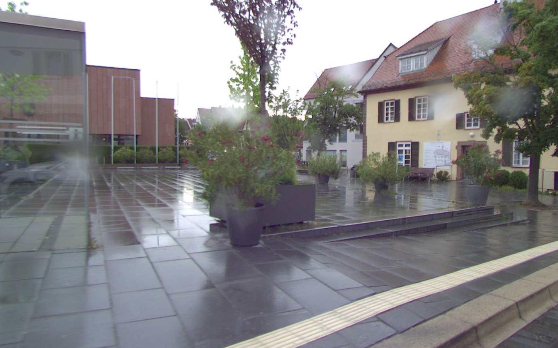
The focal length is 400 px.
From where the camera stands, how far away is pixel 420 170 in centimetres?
2570

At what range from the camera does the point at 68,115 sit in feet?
128

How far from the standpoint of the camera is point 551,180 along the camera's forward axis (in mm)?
20790

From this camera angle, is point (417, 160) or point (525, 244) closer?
point (525, 244)

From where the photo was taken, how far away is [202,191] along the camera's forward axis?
224 inches

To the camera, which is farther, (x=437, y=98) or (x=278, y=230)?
(x=437, y=98)

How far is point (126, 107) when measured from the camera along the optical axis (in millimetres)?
41176

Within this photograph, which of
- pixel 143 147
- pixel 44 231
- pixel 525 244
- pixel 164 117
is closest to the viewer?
pixel 44 231

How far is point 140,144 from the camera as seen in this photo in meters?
40.3

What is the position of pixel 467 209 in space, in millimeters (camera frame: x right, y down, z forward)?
(4890, 903, 10325)

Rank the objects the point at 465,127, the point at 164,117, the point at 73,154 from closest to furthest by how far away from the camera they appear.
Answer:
the point at 465,127, the point at 73,154, the point at 164,117

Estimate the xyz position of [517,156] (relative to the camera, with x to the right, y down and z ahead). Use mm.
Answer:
(13594, -938, 22653)

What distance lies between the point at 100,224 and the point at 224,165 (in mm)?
2969

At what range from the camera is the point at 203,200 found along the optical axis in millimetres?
5653

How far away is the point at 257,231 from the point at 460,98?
73.6 ft

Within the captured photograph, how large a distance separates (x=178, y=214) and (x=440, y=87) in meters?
22.7

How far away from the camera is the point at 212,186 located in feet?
19.3

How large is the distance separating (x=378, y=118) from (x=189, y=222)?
25.0 m

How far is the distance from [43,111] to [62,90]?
2.67 m

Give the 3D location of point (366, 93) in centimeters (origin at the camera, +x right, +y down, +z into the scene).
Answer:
(682, -608, 3102)

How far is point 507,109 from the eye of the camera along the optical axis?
631 inches

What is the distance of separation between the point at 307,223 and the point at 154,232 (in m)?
2.77

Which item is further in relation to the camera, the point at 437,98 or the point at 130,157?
the point at 130,157
